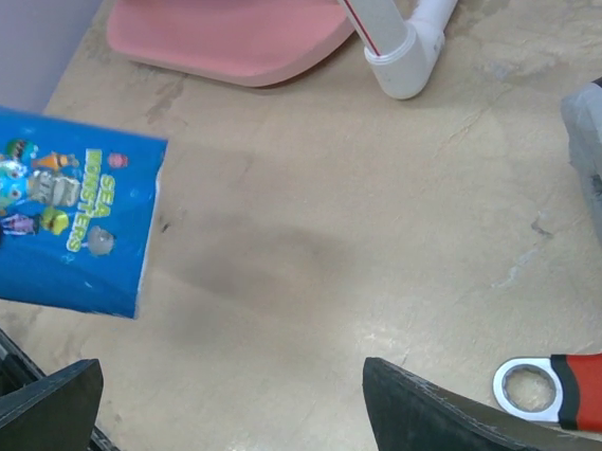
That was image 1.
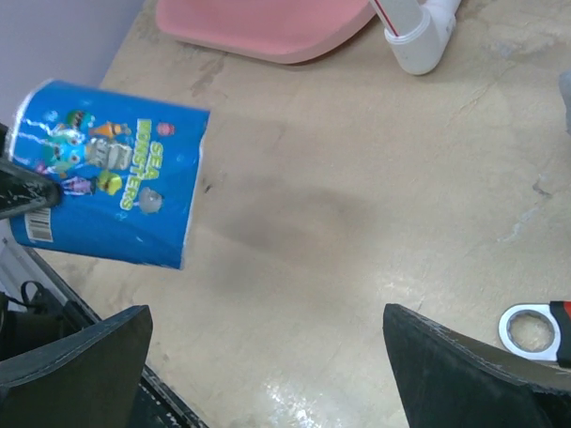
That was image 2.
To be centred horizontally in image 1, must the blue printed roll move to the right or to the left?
right
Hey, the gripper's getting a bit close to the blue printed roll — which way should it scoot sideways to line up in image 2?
left
